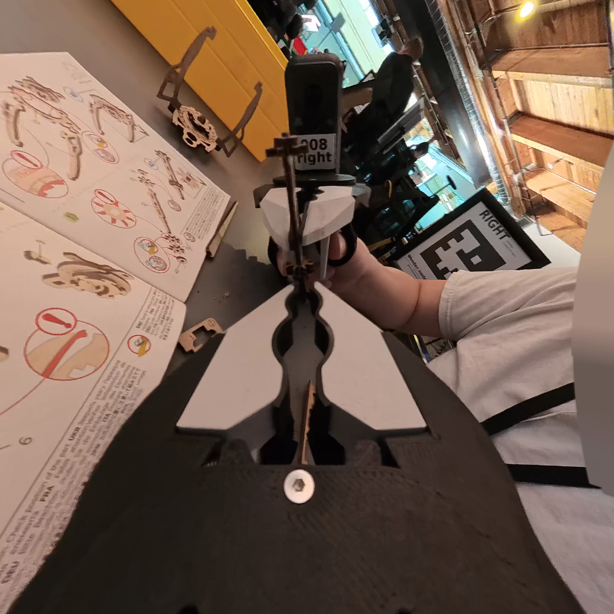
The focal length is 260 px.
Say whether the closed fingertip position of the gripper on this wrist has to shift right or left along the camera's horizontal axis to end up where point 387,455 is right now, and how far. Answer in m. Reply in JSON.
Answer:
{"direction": "right", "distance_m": 0.019}

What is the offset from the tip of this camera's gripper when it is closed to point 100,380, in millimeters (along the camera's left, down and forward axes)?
(75, 41, -59)

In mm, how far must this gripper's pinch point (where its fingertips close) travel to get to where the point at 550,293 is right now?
330

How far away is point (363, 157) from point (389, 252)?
0.70 metres

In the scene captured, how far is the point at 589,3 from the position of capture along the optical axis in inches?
110.70

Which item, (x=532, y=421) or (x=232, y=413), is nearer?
(x=232, y=413)

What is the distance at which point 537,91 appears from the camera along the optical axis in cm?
418.1

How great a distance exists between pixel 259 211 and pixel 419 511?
1.007 ft

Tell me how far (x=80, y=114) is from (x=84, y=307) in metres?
0.15

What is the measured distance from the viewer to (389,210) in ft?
5.09

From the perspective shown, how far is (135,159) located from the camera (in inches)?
7.31

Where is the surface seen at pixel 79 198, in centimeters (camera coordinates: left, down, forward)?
(12.0, -5.8, 13.6)

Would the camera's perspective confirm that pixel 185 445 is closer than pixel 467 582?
No

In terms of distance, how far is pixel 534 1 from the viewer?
3296 mm

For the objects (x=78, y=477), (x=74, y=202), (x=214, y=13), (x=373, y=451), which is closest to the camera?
(x=373, y=451)

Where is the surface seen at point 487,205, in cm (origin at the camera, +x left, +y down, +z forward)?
(-48.9, -27.5, 69.9)

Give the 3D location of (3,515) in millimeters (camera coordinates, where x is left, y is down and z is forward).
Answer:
(80, 55, 68)

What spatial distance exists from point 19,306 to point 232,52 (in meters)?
0.36

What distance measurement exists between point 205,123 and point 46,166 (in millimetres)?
176

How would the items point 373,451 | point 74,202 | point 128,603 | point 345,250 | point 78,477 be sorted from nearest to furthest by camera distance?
point 128,603
point 373,451
point 78,477
point 74,202
point 345,250

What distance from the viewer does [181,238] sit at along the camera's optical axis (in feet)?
0.59

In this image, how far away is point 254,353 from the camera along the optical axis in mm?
86

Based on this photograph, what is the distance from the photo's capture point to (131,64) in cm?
25.0

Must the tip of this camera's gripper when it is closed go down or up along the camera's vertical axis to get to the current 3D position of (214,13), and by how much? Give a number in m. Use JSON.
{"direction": "up", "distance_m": 0.303}

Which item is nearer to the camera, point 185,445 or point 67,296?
point 185,445

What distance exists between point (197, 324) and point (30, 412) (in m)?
0.08

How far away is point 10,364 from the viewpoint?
79 mm
